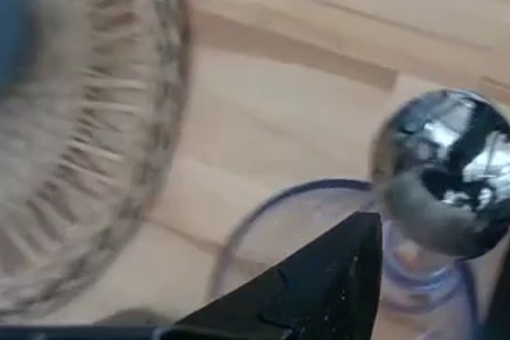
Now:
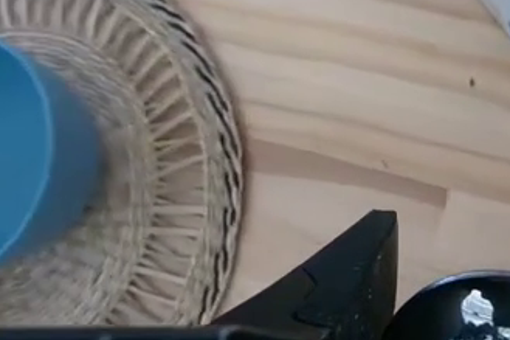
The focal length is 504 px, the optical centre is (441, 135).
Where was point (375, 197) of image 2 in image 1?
[320, 78]
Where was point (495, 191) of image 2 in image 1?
[449, 76]
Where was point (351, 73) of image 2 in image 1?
out of view
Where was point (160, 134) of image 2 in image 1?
out of view
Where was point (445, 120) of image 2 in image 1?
out of view
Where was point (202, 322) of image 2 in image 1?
[136, 199]
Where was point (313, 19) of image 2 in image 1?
out of view
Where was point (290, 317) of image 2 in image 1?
on the gripper
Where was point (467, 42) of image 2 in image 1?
out of view
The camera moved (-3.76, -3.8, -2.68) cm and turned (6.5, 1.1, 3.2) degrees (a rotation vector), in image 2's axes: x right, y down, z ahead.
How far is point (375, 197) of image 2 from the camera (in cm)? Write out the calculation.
Match in image 1: (320, 78)
Lens distortion: small
Corrected for the turn = (320, 78) rotated by (-6.5, -1.1, -3.2) degrees = (309, 142)
Parallax in x = 309 - 375 = -66 px
Pixels from centre = 309 - 441 = -132 px
Depth = (focal length * move right - pixels from centre * move ahead) / parallax = (504 * (-3.76) - (-132) * (-2.68)) / (-66) = (-1895.04 - 353.76) / (-66) = -2248.8 / (-66) = 34.1 cm
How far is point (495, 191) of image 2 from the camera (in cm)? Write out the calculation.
Match in image 1: (449, 76)
Lens distortion: small
Corrected for the turn = (449, 76) rotated by (-6.5, -1.1, -3.2) degrees = (438, 133)
Parallax in y = 133 - 191 = -58 px
Pixels from centre = 133 - 135 = -2 px
Depth = (focal length * move down - pixels from centre * move ahead) / parallax = (504 * (-3.8) - (-2) * (-2.68)) / (-58) = (-1915.2 - 5.36) / (-58) = -1920.56 / (-58) = 33.1 cm
